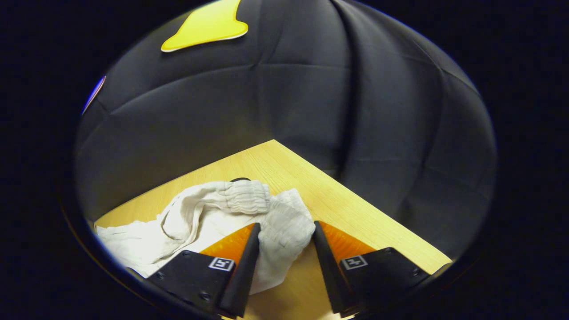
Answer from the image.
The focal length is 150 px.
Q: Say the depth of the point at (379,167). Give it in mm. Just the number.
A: 376
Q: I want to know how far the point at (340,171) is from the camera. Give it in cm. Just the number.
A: 44
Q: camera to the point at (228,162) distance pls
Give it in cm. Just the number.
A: 30
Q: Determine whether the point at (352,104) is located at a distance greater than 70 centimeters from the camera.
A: no
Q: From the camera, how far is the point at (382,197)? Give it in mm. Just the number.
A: 423
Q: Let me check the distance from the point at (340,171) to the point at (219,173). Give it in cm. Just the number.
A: 36
